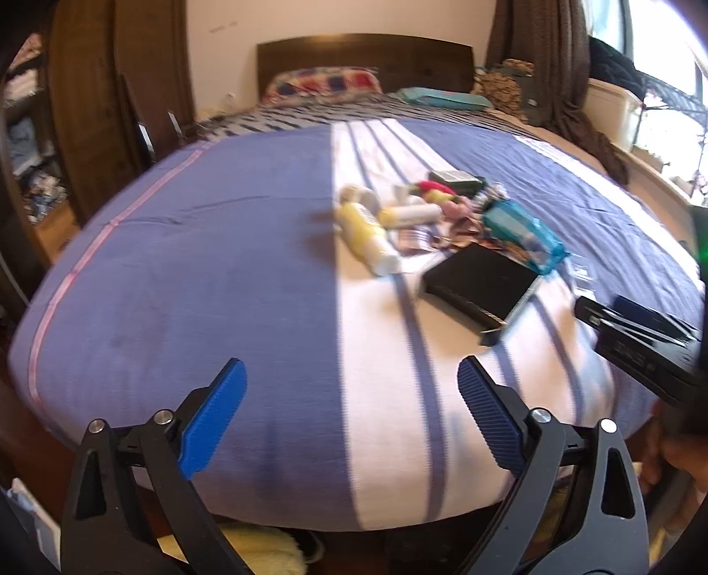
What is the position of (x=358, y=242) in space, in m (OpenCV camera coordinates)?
(0.002, -0.036, 0.225)

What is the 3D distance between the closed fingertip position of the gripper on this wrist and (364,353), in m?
0.033

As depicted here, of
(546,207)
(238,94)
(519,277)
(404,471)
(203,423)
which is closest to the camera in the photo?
(203,423)

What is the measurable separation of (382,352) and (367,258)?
0.084 metres

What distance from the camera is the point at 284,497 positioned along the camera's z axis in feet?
0.364

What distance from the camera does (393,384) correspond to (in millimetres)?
147

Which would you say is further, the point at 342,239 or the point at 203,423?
the point at 342,239

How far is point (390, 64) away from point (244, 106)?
3.334 feet

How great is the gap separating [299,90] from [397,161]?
45.47 inches

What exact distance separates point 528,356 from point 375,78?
1518 mm

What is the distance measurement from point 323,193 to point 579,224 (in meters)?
0.355

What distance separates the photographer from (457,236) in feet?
0.815

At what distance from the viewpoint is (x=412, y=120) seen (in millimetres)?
743

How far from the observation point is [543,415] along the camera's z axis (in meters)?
0.063

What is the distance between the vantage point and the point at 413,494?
11.2 cm

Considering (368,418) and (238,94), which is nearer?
(368,418)

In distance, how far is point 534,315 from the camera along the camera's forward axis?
6.80 inches

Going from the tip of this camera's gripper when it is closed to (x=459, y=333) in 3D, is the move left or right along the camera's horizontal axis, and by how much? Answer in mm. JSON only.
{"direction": "right", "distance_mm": 69}

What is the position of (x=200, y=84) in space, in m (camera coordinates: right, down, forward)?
(-1.120, -1.454, 1.323)

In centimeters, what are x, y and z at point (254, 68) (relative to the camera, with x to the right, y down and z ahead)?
(-67.7, -145.2, 130.2)

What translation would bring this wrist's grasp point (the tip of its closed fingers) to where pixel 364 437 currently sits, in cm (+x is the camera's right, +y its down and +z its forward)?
(0.5, 4.6, -0.2)

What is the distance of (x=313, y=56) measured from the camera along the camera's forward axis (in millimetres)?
1259

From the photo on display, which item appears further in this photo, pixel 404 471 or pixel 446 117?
pixel 446 117

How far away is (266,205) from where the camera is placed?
0.317 meters

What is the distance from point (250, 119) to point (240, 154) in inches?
27.59

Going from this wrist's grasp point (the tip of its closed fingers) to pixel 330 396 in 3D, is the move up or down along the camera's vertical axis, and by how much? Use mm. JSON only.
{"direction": "down", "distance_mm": 28}

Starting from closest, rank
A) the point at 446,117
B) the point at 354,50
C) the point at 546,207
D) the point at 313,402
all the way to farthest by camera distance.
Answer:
1. the point at 313,402
2. the point at 546,207
3. the point at 446,117
4. the point at 354,50
